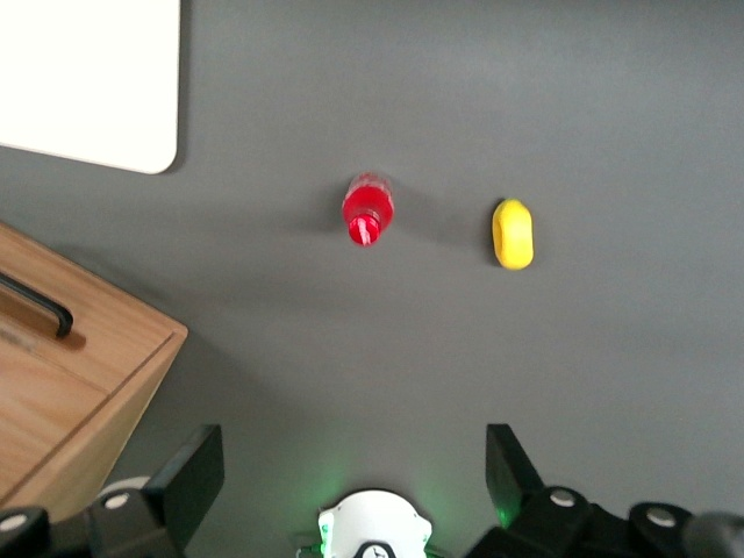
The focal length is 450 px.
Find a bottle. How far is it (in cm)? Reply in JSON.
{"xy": [366, 209], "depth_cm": 38.9}
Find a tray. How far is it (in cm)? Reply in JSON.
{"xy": [86, 74], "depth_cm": 50.3}
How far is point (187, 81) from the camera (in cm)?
50.6
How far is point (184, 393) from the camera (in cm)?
66.1
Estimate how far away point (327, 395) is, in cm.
65.6
